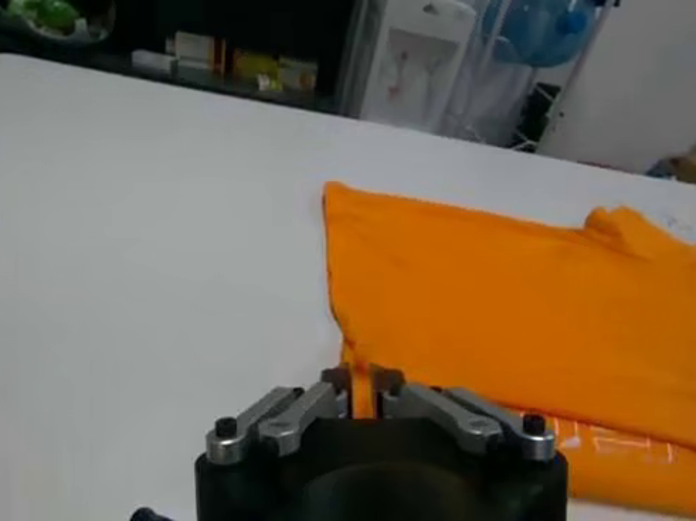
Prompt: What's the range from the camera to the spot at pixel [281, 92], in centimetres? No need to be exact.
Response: 166 cm.

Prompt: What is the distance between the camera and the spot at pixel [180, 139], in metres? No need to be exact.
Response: 0.51 m.

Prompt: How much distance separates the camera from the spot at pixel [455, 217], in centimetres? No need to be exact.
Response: 49 cm.

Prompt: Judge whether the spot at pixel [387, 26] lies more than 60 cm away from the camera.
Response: Yes.

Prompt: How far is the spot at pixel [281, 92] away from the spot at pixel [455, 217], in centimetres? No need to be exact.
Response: 134 cm.

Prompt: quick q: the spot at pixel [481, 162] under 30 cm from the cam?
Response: No.

